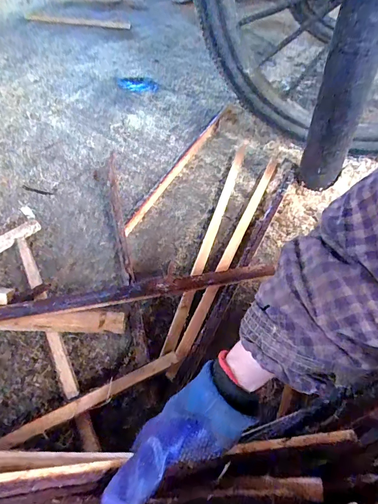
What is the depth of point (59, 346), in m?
0.505
